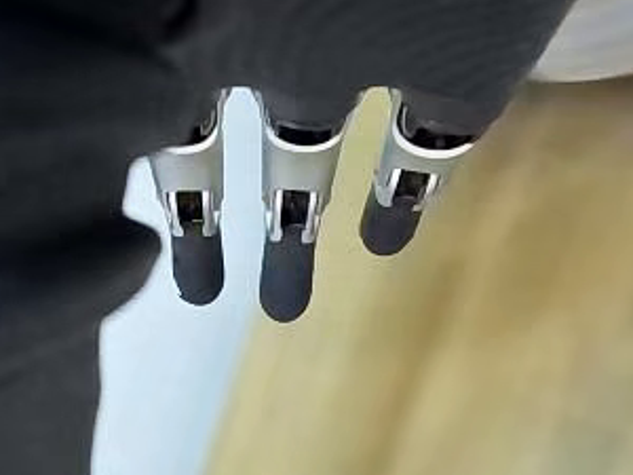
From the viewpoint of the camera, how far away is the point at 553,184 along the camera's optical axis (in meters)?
0.20

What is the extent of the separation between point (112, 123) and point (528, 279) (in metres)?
0.16

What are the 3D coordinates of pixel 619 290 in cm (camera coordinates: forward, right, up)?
(18.6, 8.3, -1.5)

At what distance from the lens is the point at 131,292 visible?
62mm

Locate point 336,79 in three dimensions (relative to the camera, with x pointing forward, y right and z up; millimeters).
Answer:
(80, 2, 19)

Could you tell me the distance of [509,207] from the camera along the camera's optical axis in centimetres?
20.3

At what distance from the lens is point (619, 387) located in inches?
7.08

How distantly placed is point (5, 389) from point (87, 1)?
1.29 inches

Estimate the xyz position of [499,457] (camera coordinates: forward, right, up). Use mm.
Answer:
(194, 55, -67)

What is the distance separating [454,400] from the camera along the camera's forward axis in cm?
20.4

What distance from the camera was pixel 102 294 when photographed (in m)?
0.06

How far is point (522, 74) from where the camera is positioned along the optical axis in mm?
89

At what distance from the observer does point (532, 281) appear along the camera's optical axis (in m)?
0.20

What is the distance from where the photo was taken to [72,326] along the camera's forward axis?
0.06m

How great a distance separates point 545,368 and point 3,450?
16.9 cm
